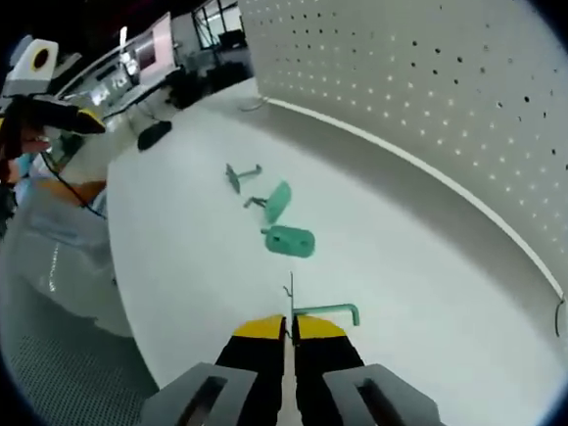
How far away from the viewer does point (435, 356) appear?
0.101 meters

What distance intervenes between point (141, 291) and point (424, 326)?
0.275m

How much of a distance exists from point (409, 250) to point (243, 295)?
15.4 centimetres

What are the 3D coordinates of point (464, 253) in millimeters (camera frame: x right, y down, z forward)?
(181, 39, 146)

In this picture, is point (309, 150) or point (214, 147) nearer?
point (309, 150)

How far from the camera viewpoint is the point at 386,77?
183 mm

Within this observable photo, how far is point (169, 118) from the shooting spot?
0.480 metres

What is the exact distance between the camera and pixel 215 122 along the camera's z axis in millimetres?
380

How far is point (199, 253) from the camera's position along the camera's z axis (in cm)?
19.7

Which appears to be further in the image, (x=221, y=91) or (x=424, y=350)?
(x=221, y=91)

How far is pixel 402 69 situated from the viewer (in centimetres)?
15.9

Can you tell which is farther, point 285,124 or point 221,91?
point 221,91

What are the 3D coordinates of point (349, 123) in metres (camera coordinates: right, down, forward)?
(0.097, -0.135, 0.281)

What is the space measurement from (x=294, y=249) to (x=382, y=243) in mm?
81

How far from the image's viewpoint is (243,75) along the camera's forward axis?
7.084 ft

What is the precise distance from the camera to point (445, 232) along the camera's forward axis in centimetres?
16.5

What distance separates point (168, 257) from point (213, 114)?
35.1 cm
